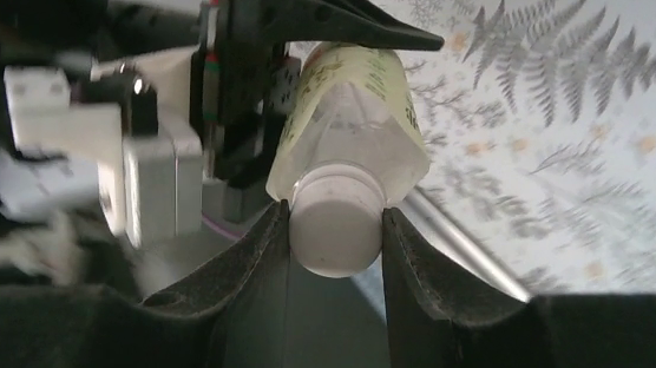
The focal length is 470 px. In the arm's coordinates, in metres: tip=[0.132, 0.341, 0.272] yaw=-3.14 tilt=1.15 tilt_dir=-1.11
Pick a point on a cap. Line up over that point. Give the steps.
Cap: pixel (336, 232)
Where the gripper would land: (337, 213)
Offset right in the image: about 0.006 m
Offset up in the image: about -0.006 m
Image right, in the arm's axes = (cos(yaw), sin(yaw)) = (cos(-3.14), sin(-3.14)) = (-1.000, -0.002)
Image up, in the arm's axes = (-sin(yaw), cos(yaw)) = (0.002, -1.000)
Move = offset right * image right + offset up * image up = 0.006 * (-1.000, -0.002) + (-0.006) * (0.002, -1.000) = (-0.006, 0.006) m
Goal = tip + move = (0.132, 0.341) + (-0.006, 0.006) = (0.126, 0.347) m
Length of the move = sqrt((-0.006)^2 + 0.006^2) = 0.008 m
Already lined up (within 0.02 m)? 0.008 < 0.02, so yes
